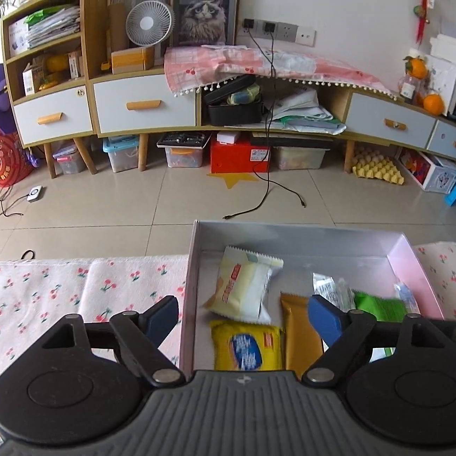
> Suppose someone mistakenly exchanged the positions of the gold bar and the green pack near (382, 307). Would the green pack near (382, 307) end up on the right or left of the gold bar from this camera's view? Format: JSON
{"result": "left"}
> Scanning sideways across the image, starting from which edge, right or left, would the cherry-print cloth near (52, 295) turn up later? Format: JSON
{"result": "right"}
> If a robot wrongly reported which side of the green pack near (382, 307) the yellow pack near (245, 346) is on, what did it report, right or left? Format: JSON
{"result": "right"}
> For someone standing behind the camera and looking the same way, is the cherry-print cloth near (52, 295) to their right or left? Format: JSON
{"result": "left"}
